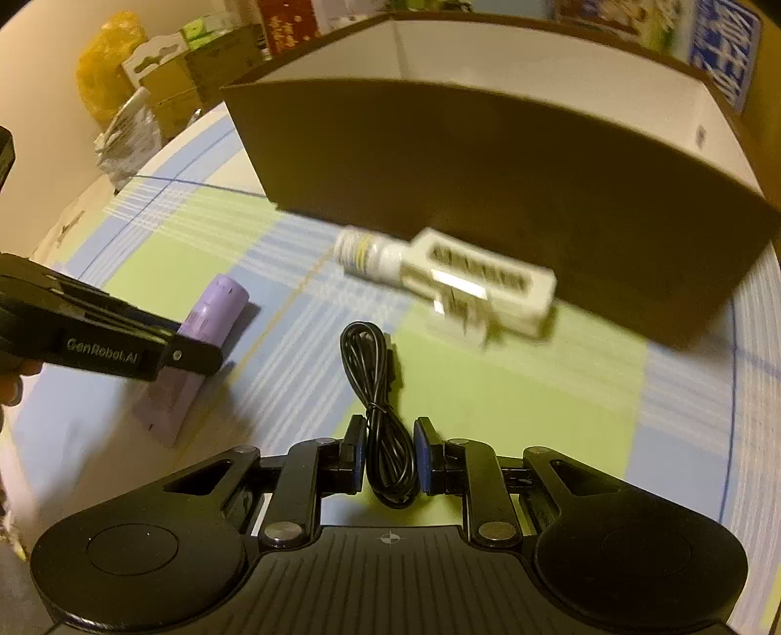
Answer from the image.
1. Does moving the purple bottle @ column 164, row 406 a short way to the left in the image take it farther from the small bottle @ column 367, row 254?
Yes
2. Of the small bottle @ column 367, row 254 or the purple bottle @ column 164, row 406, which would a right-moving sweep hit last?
The small bottle
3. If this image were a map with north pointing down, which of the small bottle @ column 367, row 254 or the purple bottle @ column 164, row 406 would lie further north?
The purple bottle
